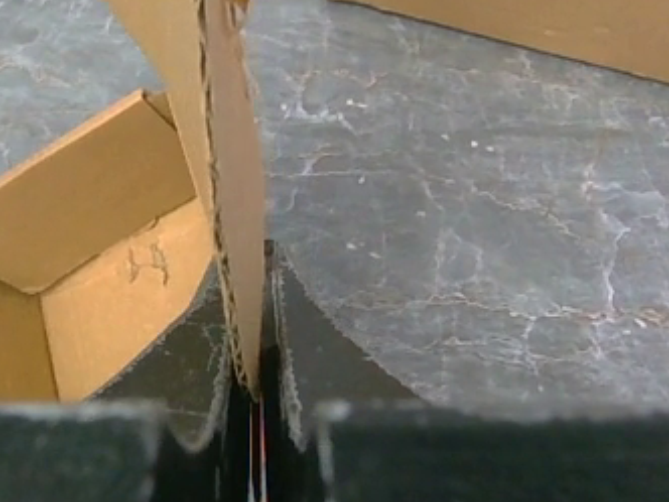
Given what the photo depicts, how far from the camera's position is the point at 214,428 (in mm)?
71

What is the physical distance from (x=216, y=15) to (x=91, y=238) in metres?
0.224

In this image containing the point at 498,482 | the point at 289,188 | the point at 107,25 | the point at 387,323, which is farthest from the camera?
the point at 107,25

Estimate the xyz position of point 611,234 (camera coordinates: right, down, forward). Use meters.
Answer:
(0.118, -0.008, 0.348)

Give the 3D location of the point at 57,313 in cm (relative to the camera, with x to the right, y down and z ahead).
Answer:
(-11.0, 2.5, 30.9)

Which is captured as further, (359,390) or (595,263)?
(595,263)

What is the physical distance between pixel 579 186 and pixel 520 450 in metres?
0.340

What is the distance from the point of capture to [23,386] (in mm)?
285

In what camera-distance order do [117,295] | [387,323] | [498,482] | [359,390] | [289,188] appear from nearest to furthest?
[498,482] → [359,390] → [117,295] → [387,323] → [289,188]

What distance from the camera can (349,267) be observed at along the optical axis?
337 mm

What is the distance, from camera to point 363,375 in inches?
3.49

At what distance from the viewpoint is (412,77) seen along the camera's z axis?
0.380 meters

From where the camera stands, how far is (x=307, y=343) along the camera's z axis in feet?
0.320

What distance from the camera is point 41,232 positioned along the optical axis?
0.287 metres

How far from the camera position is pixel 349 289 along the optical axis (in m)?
0.333

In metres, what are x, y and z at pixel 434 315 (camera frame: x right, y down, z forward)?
(0.040, 0.026, 0.330)

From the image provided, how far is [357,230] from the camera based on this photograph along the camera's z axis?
34.4 cm

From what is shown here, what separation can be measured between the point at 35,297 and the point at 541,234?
0.697ft

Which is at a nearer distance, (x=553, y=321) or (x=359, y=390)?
(x=359, y=390)

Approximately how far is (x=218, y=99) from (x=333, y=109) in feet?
0.912

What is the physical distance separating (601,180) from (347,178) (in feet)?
0.370

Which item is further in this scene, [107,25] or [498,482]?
[107,25]

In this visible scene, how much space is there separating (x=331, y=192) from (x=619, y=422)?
0.318 metres
